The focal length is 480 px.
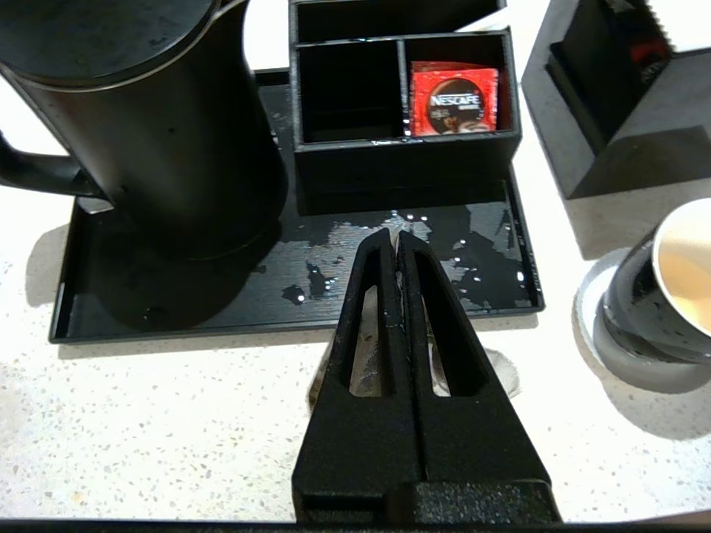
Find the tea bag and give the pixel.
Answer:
(365, 349)

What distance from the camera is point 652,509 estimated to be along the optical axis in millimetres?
306

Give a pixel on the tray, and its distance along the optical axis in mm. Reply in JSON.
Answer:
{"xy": [472, 275], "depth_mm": 361}

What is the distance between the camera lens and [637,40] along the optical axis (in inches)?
10.95

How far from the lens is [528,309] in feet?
1.131

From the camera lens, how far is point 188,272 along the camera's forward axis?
366 millimetres

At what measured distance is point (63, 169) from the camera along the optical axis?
0.319m

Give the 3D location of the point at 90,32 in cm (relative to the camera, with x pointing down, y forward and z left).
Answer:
(-10.5, 21.6, 11.9)

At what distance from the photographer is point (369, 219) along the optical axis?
0.380m

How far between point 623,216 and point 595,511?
0.721 feet

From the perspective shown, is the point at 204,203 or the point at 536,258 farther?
the point at 536,258

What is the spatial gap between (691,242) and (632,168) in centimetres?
8.4

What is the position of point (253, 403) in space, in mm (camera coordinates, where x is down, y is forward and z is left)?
(96, 335, 71)

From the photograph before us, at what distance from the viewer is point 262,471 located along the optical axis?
1.050 ft

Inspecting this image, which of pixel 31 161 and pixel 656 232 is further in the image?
pixel 31 161

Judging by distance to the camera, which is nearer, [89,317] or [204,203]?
[204,203]

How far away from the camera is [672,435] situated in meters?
0.323

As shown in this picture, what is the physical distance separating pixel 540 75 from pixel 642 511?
0.331m

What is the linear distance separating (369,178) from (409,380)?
29.3cm

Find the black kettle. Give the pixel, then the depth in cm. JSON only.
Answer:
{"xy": [175, 133], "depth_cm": 25.2}
